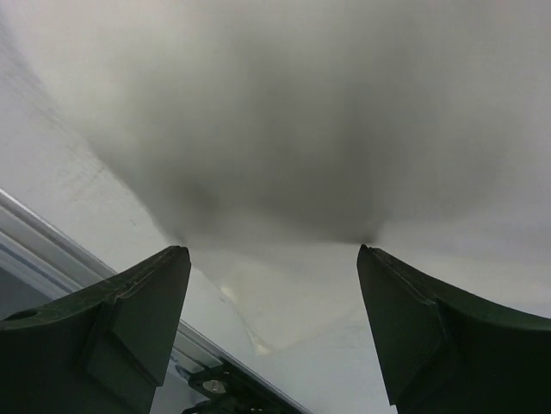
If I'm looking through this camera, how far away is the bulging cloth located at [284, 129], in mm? Roughly 184 mm.
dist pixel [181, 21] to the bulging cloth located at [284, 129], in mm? Roughly 71 mm.
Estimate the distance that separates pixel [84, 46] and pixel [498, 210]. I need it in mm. Roughly 243 mm.
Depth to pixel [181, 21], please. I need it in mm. Roughly 155 mm.
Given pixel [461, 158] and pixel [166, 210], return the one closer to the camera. Pixel [461, 158].
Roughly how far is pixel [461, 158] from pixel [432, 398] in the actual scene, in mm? Roughly 139 mm.
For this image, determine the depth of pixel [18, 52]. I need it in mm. Roughly 174 mm.
